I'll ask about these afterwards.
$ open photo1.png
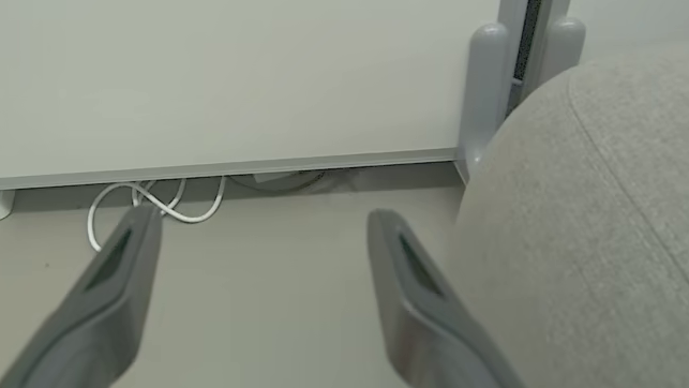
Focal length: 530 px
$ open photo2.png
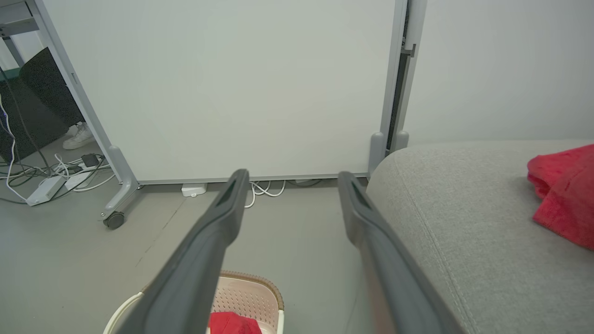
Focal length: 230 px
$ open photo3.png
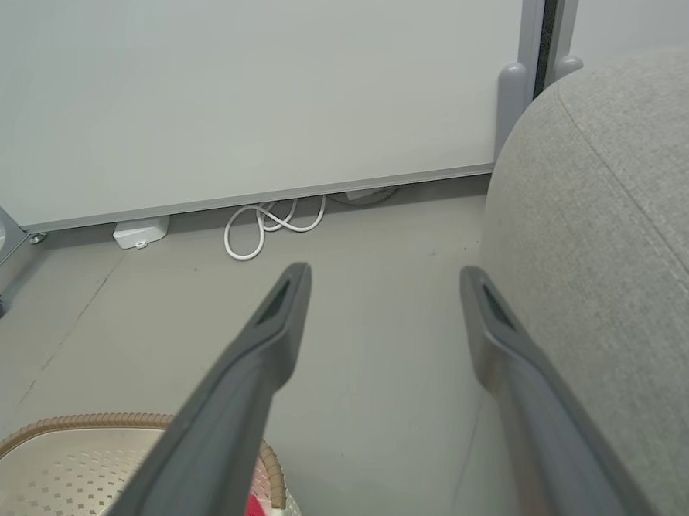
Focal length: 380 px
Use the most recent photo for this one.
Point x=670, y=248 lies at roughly 131 millimetres from the camera.
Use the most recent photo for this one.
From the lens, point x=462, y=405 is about 437 millimetres away.
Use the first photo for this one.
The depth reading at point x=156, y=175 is 687 millimetres.
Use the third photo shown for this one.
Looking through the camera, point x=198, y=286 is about 680 millimetres away.
